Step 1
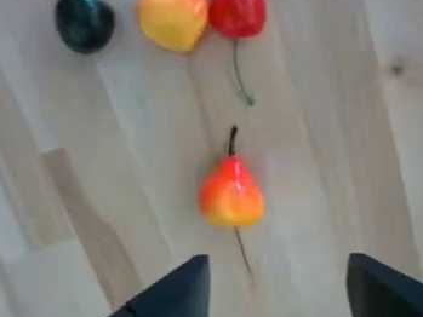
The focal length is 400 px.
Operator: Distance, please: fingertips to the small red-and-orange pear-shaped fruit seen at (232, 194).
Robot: 3.4 inches.
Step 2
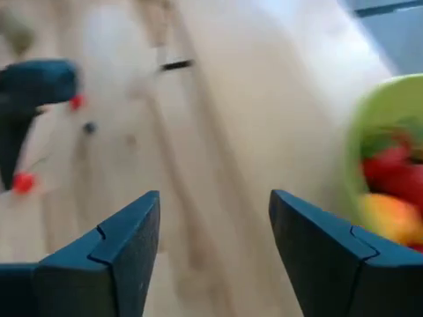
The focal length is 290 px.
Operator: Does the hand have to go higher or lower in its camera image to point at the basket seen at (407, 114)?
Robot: Up.
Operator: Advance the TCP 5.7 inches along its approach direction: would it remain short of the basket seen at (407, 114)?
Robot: No.
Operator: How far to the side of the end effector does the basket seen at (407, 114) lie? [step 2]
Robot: 5.8 inches right.
